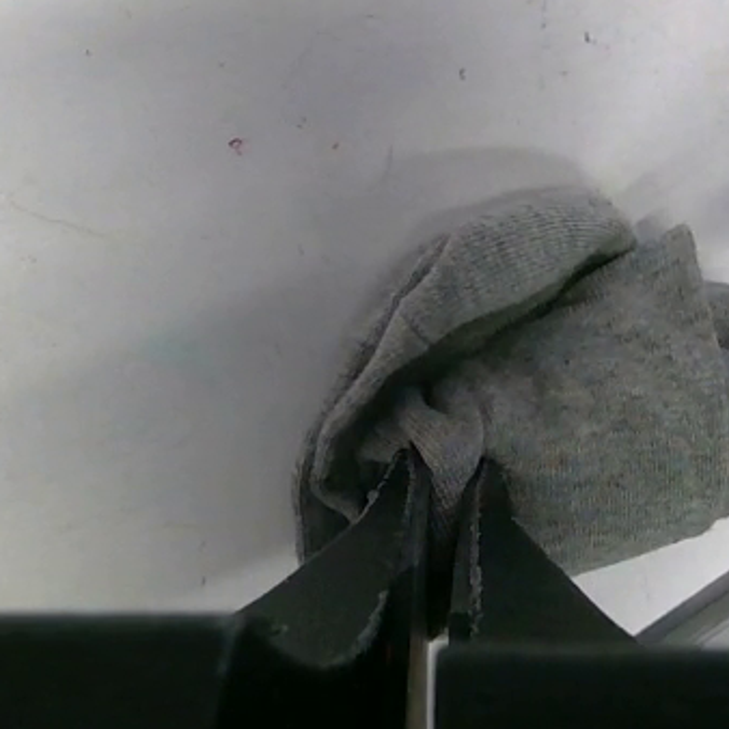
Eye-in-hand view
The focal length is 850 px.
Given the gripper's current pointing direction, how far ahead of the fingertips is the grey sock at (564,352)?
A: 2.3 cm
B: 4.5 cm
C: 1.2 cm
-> A
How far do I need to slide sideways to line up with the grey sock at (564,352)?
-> right: 1.9 cm
